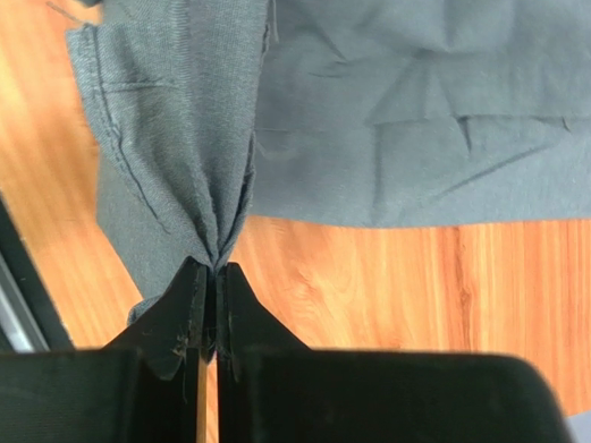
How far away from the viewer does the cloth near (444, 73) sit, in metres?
0.277

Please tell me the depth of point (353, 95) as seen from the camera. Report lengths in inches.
10.7

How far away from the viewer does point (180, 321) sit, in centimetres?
9.4

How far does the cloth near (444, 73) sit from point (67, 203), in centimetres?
21.7

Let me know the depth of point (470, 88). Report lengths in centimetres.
28.3

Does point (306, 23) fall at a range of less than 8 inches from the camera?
Nope.

